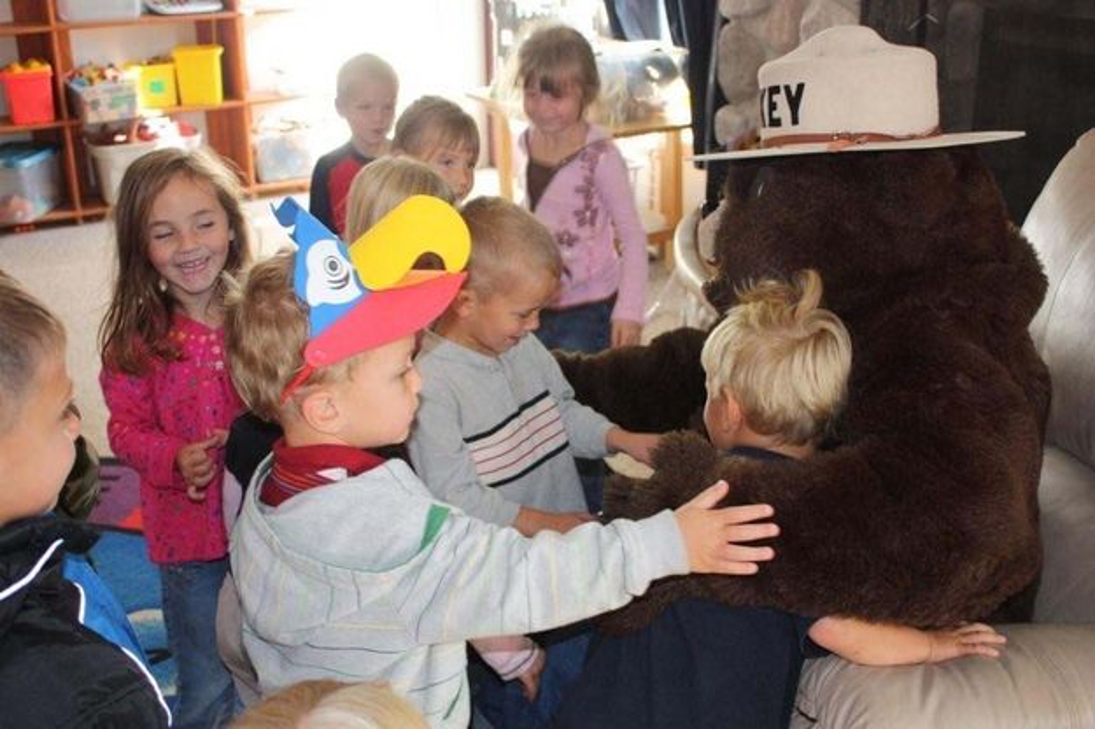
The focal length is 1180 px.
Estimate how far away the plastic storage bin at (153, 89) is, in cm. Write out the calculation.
Edge pixels: (156, 62), (156, 109)
Physical span ≈ 22.1 cm
Span in the image = 109 − 62 = 47 px
Depth = focal length × physical span / span in the image = 1180 × 22.1 / 47 = 554.9 cm
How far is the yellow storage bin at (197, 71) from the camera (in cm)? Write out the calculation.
Edge pixels: (197, 44), (197, 107)
Physical span ≈ 29.4 cm
Span in the image = 107 − 44 = 63 px
Depth = focal length × physical span / span in the image = 1180 × 29.4 / 63 = 550.7 cm
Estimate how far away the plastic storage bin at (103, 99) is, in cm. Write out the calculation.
Edge pixels: (72, 102), (138, 102)
Physical span ≈ 29.3 cm
Span in the image = 138 − 72 = 66 px
Depth = focal length × physical span / span in the image = 1180 × 29.3 / 66 = 523.8 cm
